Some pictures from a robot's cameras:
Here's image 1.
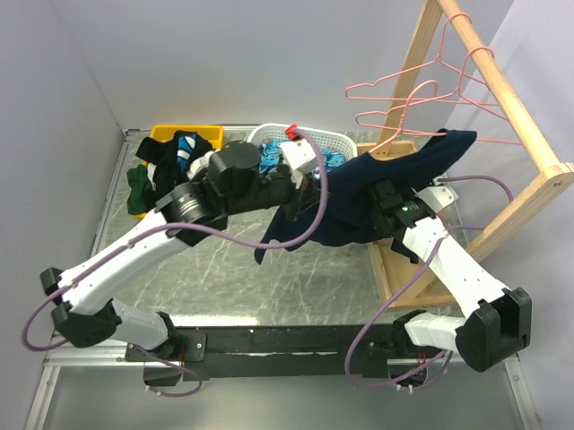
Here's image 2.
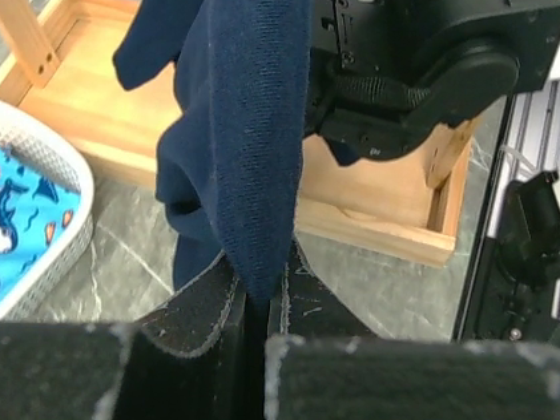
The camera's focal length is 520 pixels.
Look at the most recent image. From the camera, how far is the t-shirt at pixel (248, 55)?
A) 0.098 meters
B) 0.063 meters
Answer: A)
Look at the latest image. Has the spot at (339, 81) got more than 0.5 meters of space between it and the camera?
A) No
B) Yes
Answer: A)
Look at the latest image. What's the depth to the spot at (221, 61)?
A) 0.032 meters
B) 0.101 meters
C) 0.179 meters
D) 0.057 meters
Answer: B)
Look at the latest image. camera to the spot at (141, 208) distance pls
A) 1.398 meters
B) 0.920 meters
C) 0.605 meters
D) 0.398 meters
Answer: C)
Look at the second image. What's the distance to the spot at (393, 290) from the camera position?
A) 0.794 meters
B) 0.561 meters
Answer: B)
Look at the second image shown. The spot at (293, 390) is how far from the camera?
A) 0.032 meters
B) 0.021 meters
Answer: A)
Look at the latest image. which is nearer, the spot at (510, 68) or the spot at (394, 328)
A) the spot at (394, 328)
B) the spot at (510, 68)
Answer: B)
